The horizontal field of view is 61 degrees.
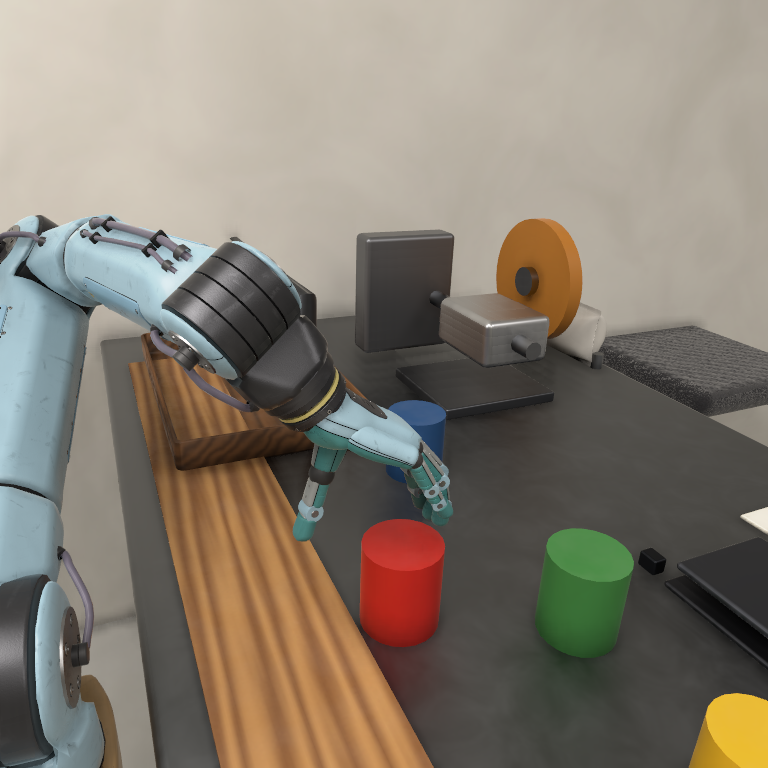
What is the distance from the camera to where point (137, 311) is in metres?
0.485

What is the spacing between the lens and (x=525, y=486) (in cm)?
88.8

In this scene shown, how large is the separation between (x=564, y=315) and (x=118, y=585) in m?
1.254

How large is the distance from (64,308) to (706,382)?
1534mm

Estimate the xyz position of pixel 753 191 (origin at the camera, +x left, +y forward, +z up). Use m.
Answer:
(-1.145, 2.005, 0.597)

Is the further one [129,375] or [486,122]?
[486,122]

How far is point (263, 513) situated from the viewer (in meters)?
0.799

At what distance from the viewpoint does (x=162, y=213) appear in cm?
133.0

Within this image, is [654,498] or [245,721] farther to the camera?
[654,498]

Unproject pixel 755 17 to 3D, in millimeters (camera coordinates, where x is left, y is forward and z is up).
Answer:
(-1011, 1760, 997)

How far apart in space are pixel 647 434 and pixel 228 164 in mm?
971

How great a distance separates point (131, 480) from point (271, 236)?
2.420 feet

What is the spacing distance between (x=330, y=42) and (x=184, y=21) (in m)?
0.292

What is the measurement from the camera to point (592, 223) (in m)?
1.794

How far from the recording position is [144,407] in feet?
3.481

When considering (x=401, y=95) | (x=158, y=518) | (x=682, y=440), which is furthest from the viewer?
(x=401, y=95)

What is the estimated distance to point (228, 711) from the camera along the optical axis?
0.538 m

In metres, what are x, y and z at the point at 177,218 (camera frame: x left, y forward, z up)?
(0.429, 1.345, 0.344)

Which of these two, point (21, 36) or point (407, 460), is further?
point (21, 36)

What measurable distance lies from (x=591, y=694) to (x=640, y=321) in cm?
163.5

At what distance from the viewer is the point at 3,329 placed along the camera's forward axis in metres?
0.597

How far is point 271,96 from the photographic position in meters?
1.332

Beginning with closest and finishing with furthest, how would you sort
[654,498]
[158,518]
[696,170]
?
[158,518], [654,498], [696,170]
